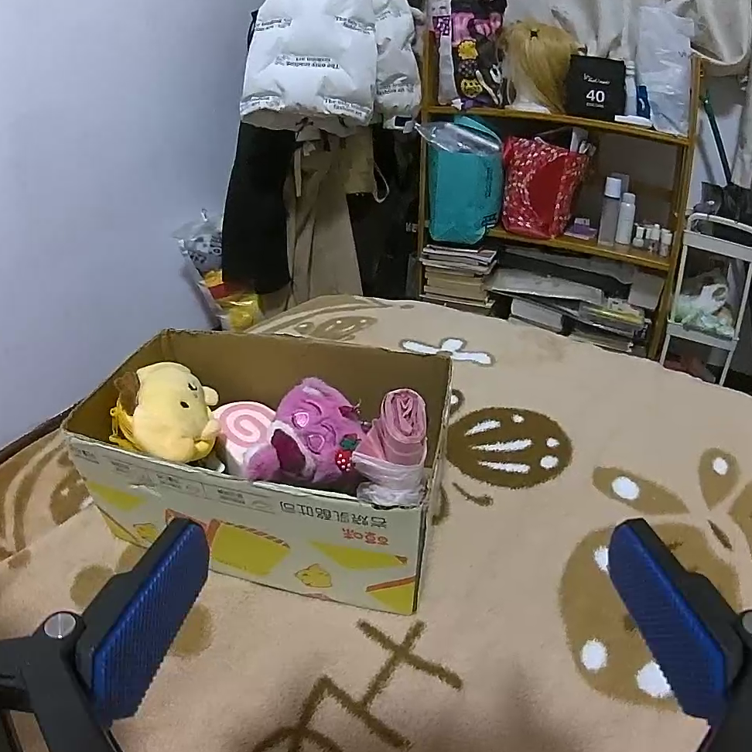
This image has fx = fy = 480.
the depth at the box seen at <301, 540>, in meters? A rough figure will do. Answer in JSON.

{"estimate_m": 0.25}

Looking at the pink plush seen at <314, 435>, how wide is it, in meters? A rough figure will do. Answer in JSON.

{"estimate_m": 0.05}

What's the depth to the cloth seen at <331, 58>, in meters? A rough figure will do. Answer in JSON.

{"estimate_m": 0.83}

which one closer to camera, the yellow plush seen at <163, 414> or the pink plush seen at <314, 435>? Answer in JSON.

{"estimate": "pink plush"}

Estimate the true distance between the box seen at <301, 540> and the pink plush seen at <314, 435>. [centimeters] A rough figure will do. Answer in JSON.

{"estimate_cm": 6}

